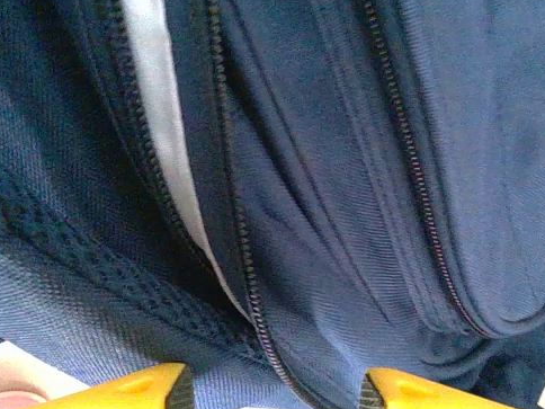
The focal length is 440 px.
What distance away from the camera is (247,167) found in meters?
0.10

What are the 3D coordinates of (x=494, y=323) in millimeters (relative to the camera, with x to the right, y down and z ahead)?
(73, 39, 143)

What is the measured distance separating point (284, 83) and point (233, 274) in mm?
46

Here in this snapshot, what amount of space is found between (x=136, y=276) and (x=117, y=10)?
0.171 ft

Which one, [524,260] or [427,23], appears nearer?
[427,23]

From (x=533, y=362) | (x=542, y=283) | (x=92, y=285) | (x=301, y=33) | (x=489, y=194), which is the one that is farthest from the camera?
(x=533, y=362)

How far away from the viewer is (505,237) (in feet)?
0.47

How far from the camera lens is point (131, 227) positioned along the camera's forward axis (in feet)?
0.33

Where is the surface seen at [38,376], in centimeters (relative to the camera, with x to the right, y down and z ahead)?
(-8.9, 6.6, 16.4)

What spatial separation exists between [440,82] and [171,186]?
0.230ft

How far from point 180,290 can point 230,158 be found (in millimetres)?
32

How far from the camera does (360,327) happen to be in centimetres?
11.8

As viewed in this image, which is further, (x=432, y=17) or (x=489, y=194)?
(x=489, y=194)

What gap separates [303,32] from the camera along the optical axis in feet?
0.35

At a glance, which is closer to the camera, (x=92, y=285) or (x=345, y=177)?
(x=92, y=285)

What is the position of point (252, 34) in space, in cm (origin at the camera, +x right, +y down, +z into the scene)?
(-0.4, -3.7, 9.9)

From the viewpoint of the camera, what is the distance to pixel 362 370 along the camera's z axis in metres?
0.12

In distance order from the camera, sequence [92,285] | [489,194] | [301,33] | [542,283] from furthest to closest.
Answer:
1. [542,283]
2. [489,194]
3. [301,33]
4. [92,285]

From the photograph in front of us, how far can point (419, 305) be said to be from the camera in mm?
137

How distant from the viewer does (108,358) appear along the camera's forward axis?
0.09m

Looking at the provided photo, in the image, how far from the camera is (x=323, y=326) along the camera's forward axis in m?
0.11

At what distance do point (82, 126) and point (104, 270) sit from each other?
0.03 m

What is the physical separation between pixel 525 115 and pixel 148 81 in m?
0.11
